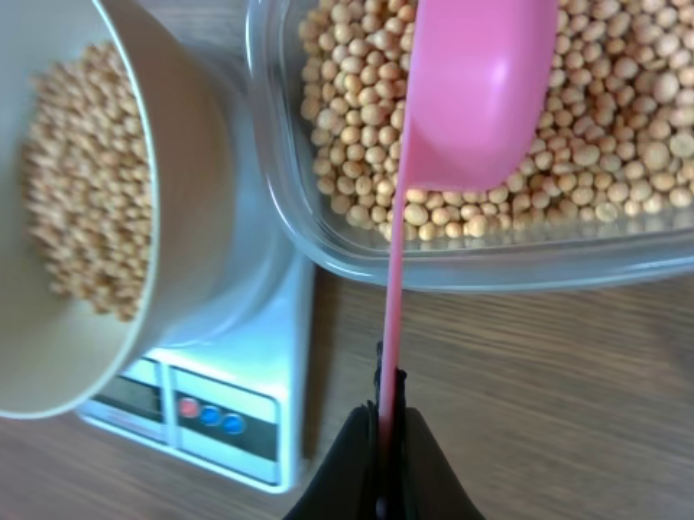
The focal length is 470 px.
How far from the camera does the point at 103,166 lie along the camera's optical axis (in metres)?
0.202

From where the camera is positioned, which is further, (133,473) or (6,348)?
(133,473)

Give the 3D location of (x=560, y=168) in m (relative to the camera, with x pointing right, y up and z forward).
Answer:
(0.077, 0.033, 0.162)

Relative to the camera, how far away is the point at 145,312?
145 mm

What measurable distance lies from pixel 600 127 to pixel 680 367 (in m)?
0.100

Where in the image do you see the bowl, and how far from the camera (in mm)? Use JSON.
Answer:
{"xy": [182, 188], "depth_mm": 151}

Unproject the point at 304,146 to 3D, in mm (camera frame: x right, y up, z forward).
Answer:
(-17, 46, 194)

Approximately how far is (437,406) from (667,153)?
5.59 inches

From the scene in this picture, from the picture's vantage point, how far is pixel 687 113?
0.146m

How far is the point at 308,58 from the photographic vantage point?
0.620ft

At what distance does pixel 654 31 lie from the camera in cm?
14.4

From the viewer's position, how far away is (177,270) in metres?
0.157

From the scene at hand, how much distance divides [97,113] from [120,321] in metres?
0.092

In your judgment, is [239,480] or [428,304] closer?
[428,304]

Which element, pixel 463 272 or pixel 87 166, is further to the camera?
pixel 87 166

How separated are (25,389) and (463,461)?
0.615 feet

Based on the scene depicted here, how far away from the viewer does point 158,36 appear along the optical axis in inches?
6.15

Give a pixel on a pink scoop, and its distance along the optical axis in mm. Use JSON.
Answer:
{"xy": [480, 88], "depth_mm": 117}

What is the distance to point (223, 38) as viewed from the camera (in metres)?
0.236
